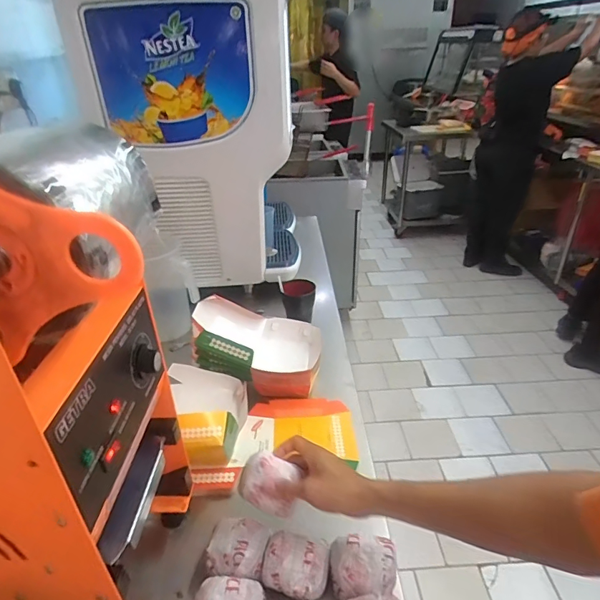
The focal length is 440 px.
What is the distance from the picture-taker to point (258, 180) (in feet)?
3.38

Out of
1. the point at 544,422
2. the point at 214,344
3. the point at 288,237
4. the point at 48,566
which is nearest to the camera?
the point at 48,566

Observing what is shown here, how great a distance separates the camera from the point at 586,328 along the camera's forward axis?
2318 millimetres

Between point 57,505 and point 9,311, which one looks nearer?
point 9,311

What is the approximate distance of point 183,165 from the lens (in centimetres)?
99.2

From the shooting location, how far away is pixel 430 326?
2.60 m

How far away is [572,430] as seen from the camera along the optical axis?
75.47 inches

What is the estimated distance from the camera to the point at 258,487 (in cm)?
54.0

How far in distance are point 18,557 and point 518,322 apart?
271.1 centimetres

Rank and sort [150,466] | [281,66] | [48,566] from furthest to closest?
[281,66] → [150,466] → [48,566]

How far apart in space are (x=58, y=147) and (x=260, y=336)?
61.3 centimetres

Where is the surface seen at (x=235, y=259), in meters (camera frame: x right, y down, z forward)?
(-0.163, -0.103, 1.116)

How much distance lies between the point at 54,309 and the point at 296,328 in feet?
1.95

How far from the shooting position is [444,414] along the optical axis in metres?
1.97

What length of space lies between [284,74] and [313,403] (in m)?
0.65

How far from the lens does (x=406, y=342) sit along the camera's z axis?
2473 mm

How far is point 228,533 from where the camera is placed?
0.55 metres

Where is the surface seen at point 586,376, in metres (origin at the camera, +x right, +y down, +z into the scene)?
(1.415, 0.381, 2.173)

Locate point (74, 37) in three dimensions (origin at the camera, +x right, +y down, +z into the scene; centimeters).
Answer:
(-43.6, -50.8, 85.1)

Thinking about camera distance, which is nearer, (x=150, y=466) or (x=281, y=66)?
(x=150, y=466)

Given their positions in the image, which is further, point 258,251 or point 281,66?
point 258,251

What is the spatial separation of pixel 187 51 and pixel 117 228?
2.611 feet

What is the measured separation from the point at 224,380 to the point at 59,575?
439mm
